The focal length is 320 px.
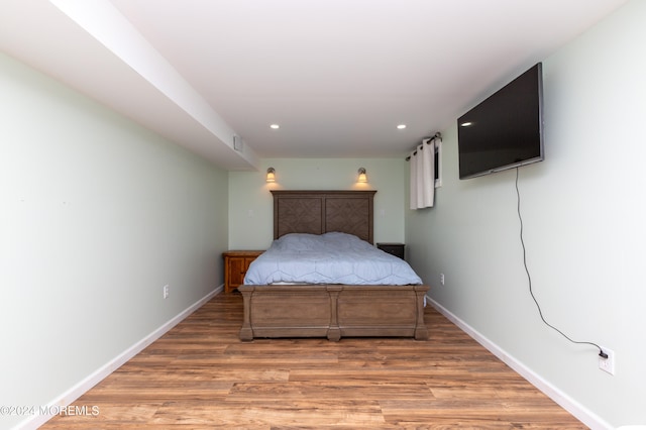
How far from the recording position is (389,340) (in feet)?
9.21

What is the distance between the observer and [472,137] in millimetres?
2510

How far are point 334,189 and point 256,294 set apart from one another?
8.40 feet

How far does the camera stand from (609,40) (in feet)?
5.10

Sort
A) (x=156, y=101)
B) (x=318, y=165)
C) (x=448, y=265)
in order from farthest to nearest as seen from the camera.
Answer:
(x=318, y=165)
(x=448, y=265)
(x=156, y=101)

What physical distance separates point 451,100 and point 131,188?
2.67 m

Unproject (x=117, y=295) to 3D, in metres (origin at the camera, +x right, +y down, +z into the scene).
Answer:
(-1.49, 0.58, 2.29)

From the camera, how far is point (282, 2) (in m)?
1.45

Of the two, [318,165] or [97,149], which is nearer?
[97,149]

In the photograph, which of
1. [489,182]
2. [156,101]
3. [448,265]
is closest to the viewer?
[156,101]

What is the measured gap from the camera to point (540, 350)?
2.02m

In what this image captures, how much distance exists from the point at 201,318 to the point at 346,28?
3.08 meters

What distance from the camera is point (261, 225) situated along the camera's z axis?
5.03 meters

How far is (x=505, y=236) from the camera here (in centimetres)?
237

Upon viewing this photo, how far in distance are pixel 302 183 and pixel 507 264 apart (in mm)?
3263

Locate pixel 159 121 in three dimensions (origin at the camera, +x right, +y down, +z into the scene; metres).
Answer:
(-1.29, -0.74, 2.50)

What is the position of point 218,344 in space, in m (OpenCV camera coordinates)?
(-0.89, 1.11, 2.71)

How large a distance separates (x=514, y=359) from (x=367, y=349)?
1.05 metres

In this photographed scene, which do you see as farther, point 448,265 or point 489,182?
point 448,265

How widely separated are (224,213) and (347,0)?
3.91 meters

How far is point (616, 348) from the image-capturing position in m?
1.52

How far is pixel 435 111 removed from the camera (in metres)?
2.89

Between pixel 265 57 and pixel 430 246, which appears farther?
pixel 430 246
